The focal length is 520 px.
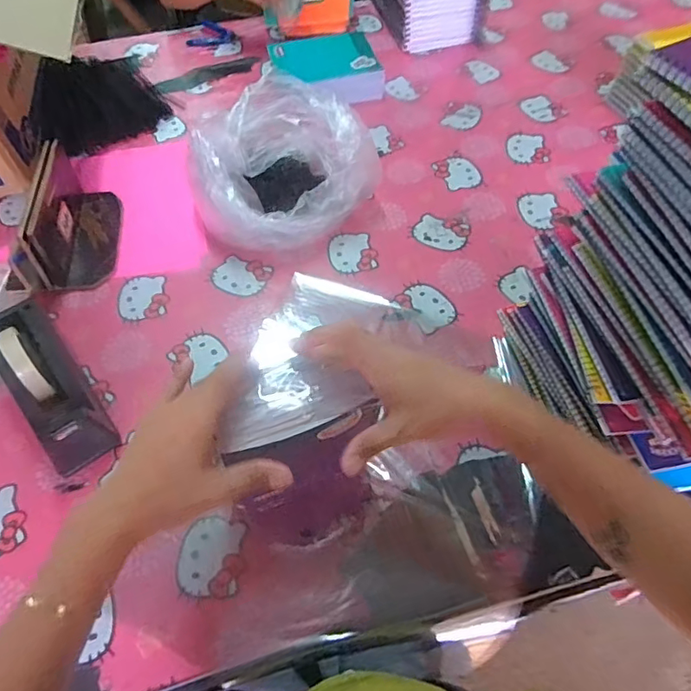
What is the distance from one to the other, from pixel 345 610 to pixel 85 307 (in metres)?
0.534

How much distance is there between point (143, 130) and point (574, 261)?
0.808 metres

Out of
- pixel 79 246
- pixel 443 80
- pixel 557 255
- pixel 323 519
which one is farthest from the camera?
pixel 443 80

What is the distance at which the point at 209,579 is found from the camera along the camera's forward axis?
22.18 inches

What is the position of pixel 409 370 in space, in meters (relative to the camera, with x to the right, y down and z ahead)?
(0.048, 0.018, 0.409)

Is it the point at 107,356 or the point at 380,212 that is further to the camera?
the point at 380,212

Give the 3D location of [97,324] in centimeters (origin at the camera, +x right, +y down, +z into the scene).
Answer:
(-36.1, -3.1, 72.1)

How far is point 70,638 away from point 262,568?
0.841 ft

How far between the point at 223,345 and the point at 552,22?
3.543 ft

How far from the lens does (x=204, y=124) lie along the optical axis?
0.758m

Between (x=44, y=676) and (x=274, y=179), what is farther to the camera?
(x=274, y=179)

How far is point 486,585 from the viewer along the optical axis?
0.588 meters

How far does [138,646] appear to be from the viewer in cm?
53.0

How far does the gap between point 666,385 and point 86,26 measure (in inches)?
103.24

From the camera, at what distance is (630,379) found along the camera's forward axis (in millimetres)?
493

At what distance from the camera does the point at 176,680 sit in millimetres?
519

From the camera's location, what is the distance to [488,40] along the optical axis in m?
1.121

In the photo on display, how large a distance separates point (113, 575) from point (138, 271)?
0.516m

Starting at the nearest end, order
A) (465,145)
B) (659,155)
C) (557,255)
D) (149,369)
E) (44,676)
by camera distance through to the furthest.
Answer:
(44,676), (659,155), (557,255), (149,369), (465,145)

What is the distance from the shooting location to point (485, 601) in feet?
1.909

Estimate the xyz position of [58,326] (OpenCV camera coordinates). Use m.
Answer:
(-0.418, -0.029, 0.716)

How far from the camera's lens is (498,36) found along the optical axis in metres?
1.133

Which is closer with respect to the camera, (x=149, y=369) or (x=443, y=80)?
(x=149, y=369)
